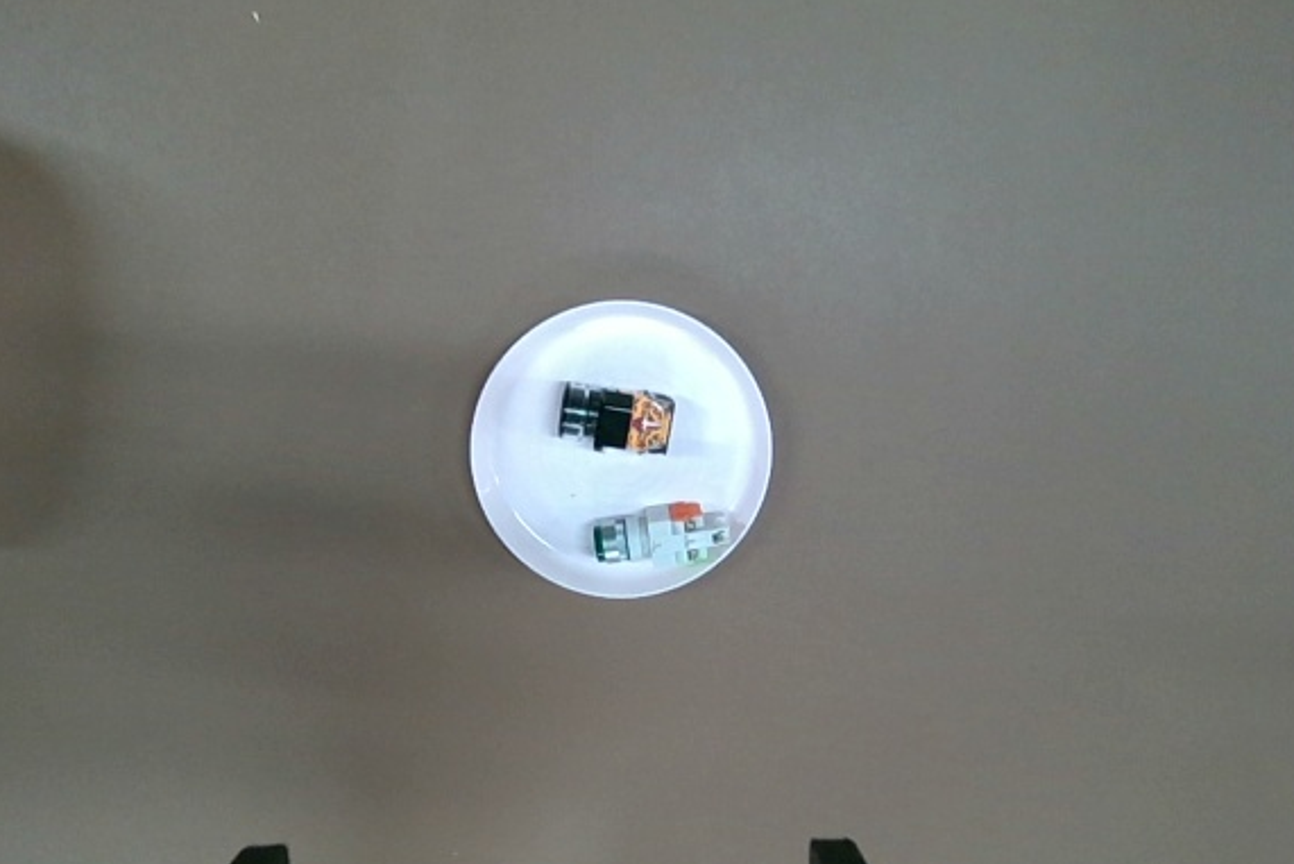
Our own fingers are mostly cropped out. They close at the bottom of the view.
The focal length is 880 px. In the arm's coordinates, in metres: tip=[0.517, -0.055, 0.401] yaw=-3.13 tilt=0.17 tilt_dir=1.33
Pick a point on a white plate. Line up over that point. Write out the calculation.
White plate: at (545, 488)
Going straight down, the gripper lands at: (611, 456)
Offset right in the picture ≈ -0.042 m
Offset up in the picture ≈ -0.021 m
Picture right, in the arm's axes = (cos(yaw), sin(yaw)) = (cos(-3.13), sin(-3.13)) = (-1.000, -0.012)
Picture up, in the arm's axes = (-sin(yaw), cos(yaw)) = (0.012, -1.000)
Move = offset right × picture right + offset up × picture up = -0.042 × (-1.000, -0.012) + (-0.021) × (0.012, -1.000) = (0.042, 0.022) m
New position = tip + move = (0.517, -0.055) + (0.042, 0.022) = (0.559, -0.033) m
Length of the move = √(0.042² + 0.022²) = 0.047 m
Lined up before moving (within 0.02 m)? 0.047 ≥ 0.02, so no
